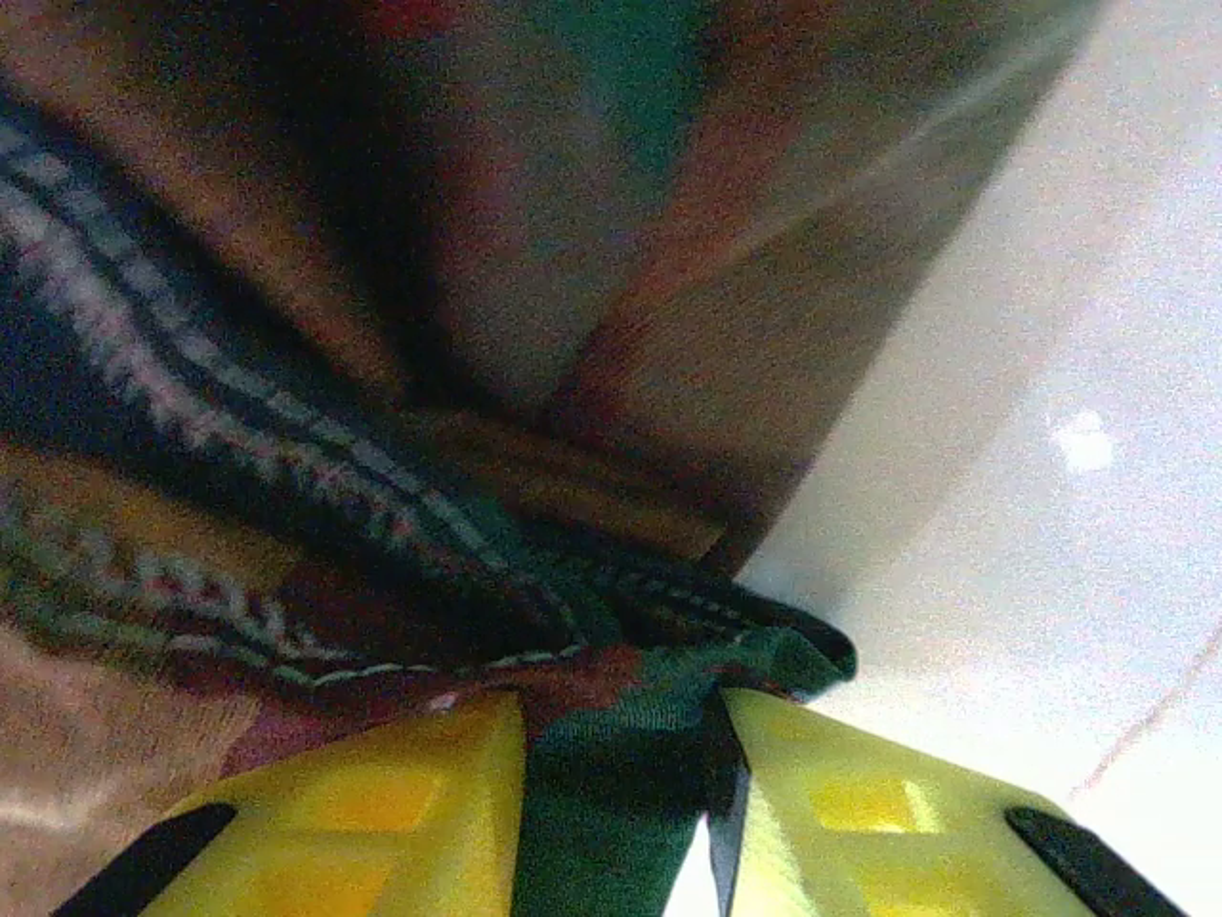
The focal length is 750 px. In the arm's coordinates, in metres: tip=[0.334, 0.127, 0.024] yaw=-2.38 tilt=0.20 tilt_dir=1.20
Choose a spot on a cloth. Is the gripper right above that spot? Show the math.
Cloth: at (235, 535)
Where the gripper would land: (618, 726)
Offset right in the image ~ -0.050 m
Offset up in the image ~ 0.020 m
Image right, in the arm's axes = (cos(yaw), sin(yaw)) = (cos(-2.38), sin(-2.38)) = (-0.724, -0.690)
Image up, in the arm's axes = (-sin(yaw), cos(yaw)) = (0.690, -0.724)
Move = offset right * image right + offset up * image up = -0.050 * (-0.724, -0.690) + 0.020 * (0.690, -0.724) = (0.050, 0.020) m
Target = tip + move = (0.334, 0.127) + (0.050, 0.020) = (0.384, 0.147) m
Distance to move = sqrt(0.050**2 + 0.020**2) = 0.054 m
Lined up (within 0.02 m)? 0.054 >= 0.02, so no
